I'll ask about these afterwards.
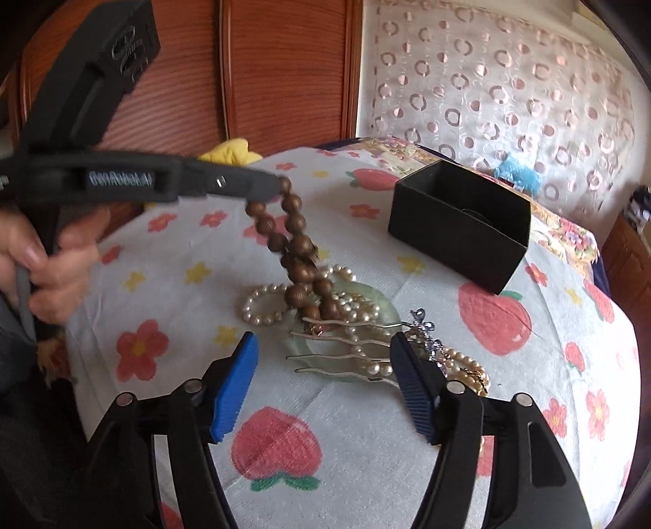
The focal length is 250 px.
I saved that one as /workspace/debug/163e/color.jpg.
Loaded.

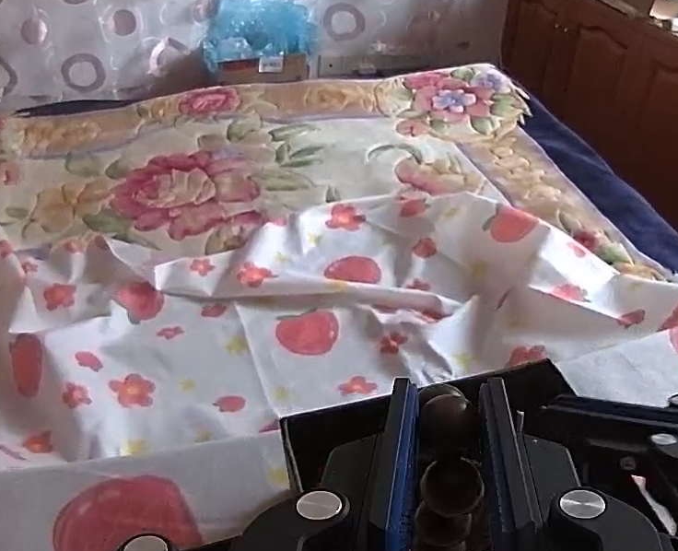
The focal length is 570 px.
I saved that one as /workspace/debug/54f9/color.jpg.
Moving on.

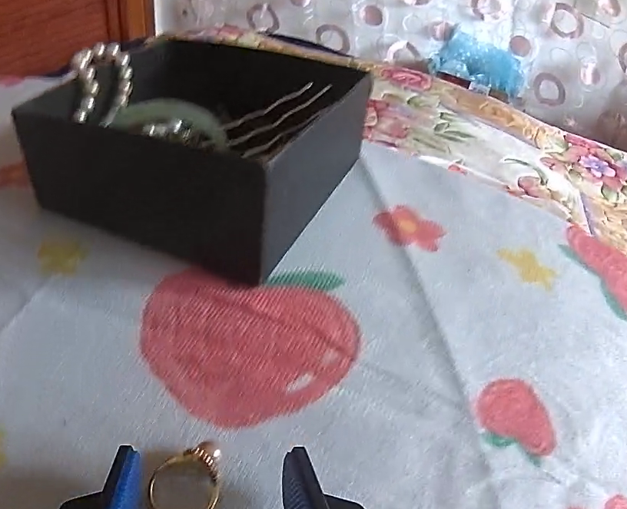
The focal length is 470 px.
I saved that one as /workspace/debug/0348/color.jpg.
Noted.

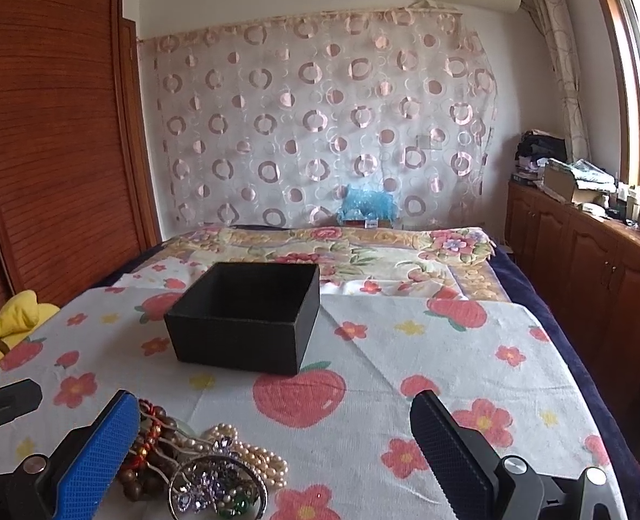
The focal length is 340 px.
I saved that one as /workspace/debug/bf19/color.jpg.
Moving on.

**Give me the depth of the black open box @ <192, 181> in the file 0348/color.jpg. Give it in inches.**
6.4 inches

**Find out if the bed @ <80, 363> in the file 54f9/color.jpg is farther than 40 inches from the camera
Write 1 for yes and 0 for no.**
0

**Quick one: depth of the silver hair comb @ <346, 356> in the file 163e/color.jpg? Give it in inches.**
5.9 inches

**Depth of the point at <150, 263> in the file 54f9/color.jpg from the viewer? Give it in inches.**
31.3 inches

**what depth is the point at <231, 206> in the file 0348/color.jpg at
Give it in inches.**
6.4 inches

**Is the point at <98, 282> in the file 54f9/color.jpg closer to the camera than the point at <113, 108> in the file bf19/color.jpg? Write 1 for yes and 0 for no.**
1

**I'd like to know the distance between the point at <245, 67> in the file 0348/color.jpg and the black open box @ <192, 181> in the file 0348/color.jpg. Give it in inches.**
5.0 inches

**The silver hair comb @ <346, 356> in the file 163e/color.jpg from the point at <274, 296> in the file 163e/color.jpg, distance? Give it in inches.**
2.8 inches

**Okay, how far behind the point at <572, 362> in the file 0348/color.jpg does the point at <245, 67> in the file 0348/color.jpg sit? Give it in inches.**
3.0 inches

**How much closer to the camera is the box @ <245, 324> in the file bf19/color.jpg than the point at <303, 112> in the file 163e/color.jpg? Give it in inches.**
27.3 inches

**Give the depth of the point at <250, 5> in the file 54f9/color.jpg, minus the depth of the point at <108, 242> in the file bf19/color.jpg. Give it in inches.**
25.4 inches

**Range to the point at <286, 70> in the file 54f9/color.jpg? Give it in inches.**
68.1 inches

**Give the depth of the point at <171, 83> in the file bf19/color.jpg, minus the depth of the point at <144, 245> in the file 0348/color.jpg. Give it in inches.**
69.0 inches

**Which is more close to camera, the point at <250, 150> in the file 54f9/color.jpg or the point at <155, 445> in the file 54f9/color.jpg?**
The point at <155, 445> in the file 54f9/color.jpg

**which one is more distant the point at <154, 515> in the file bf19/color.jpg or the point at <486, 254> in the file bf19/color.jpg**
The point at <486, 254> in the file bf19/color.jpg

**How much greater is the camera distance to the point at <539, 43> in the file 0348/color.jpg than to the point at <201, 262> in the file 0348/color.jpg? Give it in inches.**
58.2 inches

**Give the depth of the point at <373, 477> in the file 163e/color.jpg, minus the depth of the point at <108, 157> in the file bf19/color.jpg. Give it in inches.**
-39.6 inches

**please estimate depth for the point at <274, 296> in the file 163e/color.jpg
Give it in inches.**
7.4 inches

